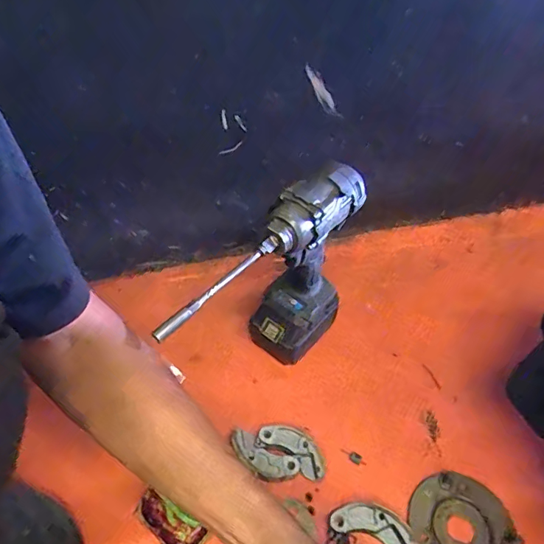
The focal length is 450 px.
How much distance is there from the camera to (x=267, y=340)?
59.0cm

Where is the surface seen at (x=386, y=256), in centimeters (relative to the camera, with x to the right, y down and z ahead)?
(18.7, -2.6, 73.3)

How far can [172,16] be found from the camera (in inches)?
17.82

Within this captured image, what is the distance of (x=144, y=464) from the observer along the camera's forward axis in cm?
34.2

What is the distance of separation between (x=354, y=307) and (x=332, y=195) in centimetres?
25.3

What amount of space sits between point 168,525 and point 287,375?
227 millimetres

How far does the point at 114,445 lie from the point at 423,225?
2.173ft

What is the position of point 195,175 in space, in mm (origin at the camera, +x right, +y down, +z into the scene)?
(-100, -127, 591)

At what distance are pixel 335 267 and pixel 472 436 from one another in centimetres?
29.4

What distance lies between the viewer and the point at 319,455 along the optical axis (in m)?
0.509

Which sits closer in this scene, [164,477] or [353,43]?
[164,477]

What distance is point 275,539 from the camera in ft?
1.043

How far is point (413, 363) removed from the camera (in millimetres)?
618

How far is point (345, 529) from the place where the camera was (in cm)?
45.7

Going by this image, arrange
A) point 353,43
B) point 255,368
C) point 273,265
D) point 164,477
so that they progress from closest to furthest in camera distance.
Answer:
point 164,477, point 353,43, point 255,368, point 273,265

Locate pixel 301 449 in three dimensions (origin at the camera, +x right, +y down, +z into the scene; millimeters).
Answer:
(33, 203, 512)

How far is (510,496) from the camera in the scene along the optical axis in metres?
0.490

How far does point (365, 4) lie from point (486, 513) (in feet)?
1.687

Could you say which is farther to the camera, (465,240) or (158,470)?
(465,240)

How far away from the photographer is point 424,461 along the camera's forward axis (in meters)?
0.523

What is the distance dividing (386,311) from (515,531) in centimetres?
30.7

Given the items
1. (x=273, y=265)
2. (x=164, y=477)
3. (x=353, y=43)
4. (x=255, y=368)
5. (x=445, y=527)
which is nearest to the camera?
(x=164, y=477)

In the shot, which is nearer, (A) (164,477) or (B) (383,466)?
(A) (164,477)
